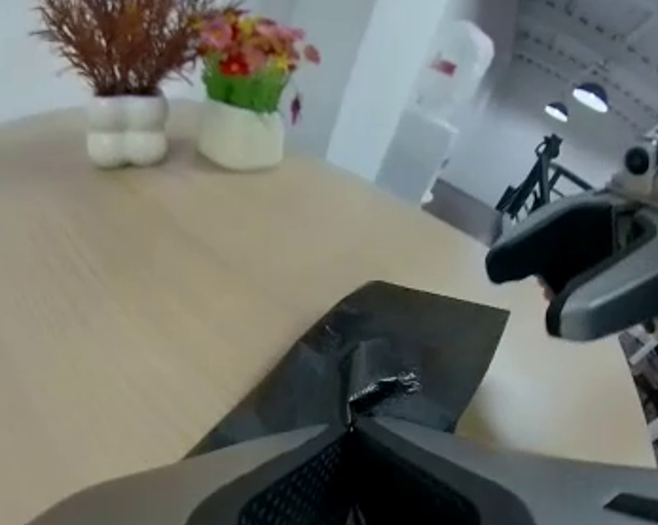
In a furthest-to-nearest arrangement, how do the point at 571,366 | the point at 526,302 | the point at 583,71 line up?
1. the point at 583,71
2. the point at 526,302
3. the point at 571,366

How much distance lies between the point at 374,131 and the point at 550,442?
1.178m

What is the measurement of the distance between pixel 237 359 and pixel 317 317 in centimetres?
6.5

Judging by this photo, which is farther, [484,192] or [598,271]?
[484,192]

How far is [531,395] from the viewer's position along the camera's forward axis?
0.188 meters

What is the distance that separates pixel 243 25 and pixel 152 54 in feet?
0.317

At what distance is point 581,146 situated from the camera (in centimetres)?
285.0

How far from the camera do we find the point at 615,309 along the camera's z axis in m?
0.091

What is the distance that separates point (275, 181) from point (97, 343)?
0.911ft

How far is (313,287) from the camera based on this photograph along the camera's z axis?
9.06 inches

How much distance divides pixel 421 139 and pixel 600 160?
3392mm

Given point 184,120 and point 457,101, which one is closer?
point 184,120

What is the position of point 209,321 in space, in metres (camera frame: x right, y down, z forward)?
(-0.080, 0.038, 0.182)

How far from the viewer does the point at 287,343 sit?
0.183 meters

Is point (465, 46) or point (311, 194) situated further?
point (465, 46)

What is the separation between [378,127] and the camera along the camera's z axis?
112.6 centimetres

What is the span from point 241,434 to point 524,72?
16.511ft

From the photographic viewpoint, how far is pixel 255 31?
0.798ft

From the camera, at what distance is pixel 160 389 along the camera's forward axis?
13.9 centimetres

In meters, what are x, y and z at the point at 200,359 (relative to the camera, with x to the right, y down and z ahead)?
(-0.077, 0.057, 0.159)

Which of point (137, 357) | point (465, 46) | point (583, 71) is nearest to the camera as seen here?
point (137, 357)

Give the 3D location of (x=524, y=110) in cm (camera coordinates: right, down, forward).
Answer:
(273.3, -222.2, 330.7)

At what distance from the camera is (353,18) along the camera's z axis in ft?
2.159
